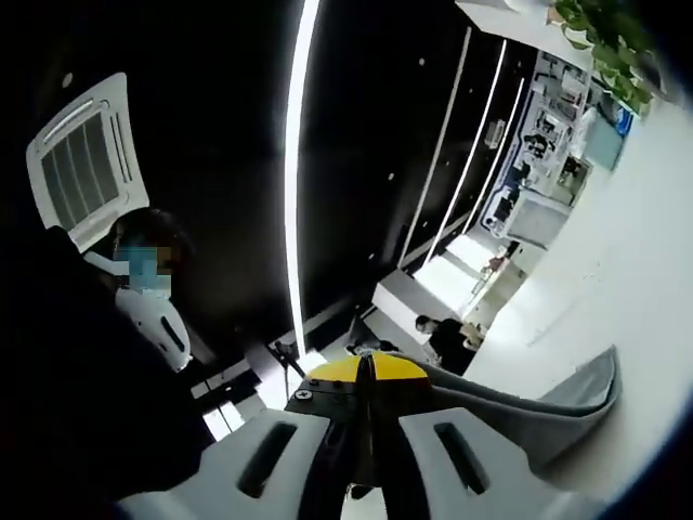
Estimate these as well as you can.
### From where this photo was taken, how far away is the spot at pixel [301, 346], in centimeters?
389.6 cm.

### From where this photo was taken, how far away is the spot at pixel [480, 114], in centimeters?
372.6 cm.

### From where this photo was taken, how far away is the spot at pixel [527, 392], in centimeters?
26.5 cm.

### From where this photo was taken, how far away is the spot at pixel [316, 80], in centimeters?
158.3 cm.

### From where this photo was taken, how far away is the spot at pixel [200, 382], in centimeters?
282.0 cm.

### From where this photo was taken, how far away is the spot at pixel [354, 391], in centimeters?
7.1 cm.

